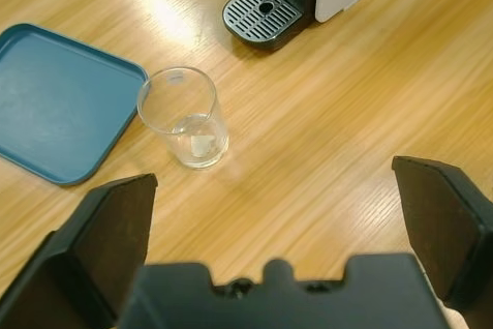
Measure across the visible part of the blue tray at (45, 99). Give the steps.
Actual span ≈ 17.4 cm
Edge pixels: (12, 161), (74, 41)
Span in the image = √((74 - 12)² + (161 - 41)²) = 135 px
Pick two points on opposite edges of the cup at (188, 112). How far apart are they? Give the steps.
Actual span ≈ 10.0 cm
Edge pixels: (153, 74), (223, 151)
Span in the image = √((223 - 153)² + (151 - 74)²) = 104 px
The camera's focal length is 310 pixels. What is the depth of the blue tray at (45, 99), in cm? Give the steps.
Depth = focal length × actual span / span in the image = 310 × 17.4 / 135 = 40.0 cm
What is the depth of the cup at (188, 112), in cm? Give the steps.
Depth = focal length × actual span / span in the image = 310 × 10.0 / 104 = 29.8 cm
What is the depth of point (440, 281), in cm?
9.0
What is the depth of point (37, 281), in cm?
6.7
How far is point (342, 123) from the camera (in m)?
0.35
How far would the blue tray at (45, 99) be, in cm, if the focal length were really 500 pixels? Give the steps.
Depth = focal length × actual span / span in the image = 500 × 17.4 / 135 = 64.4 cm
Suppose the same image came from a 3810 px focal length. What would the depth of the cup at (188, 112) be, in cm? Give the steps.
Depth = focal length × actual span / span in the image = 3810 × 10.0 / 104 = 366.3 cm
